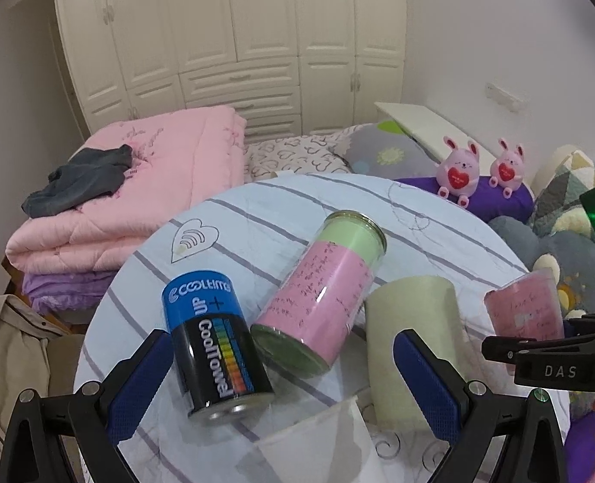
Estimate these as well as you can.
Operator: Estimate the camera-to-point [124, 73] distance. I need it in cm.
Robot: 123.4
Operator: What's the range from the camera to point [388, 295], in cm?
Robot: 17.5
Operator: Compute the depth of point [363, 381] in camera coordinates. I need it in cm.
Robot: 18.9
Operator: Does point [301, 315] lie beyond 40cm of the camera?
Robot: no
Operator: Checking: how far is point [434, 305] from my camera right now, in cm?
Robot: 16.0
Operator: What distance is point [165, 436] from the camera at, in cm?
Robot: 15.0
